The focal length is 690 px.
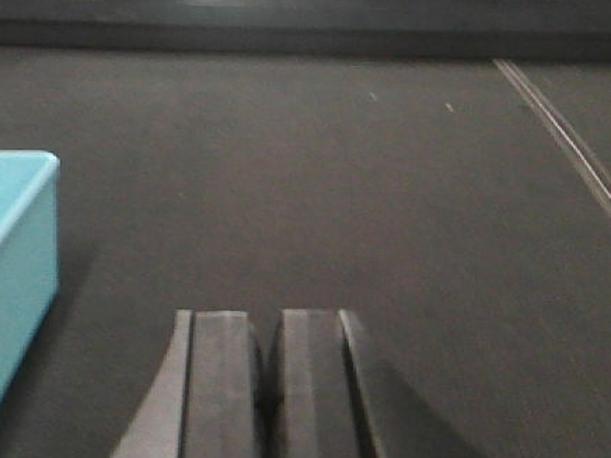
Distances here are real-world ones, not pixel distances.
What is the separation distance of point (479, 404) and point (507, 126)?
442 mm

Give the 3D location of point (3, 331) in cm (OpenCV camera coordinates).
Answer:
(-16.8, 5.7, 38.4)

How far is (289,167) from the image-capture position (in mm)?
663

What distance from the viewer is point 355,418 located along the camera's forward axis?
9.0cm

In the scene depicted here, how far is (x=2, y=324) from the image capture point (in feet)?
1.248

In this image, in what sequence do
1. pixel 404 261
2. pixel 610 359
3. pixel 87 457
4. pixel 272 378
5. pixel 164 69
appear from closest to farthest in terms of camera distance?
pixel 272 378 → pixel 87 457 → pixel 610 359 → pixel 404 261 → pixel 164 69

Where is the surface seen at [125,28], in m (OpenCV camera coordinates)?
(-0.267, -0.298, 0.998)

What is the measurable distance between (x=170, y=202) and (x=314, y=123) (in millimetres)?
227

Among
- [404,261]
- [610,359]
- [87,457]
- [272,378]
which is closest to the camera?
[272,378]

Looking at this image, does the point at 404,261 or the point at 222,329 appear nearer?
the point at 222,329

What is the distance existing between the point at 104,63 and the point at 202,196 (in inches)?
17.28

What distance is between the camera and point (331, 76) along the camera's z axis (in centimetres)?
90.9

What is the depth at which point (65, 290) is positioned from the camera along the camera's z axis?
48.4 cm

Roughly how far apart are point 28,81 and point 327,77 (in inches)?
15.41

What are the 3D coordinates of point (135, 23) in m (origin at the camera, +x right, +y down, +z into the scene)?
(-0.252, -0.305, 0.994)

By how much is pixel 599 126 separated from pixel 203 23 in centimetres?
54.9

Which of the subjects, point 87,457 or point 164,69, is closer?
point 87,457

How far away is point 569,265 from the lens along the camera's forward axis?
53.3 cm

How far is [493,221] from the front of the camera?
0.587 metres

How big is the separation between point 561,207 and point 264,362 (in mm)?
554

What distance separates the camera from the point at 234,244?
1.758 feet

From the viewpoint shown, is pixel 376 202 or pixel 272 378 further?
pixel 376 202

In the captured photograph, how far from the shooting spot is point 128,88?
2.824ft
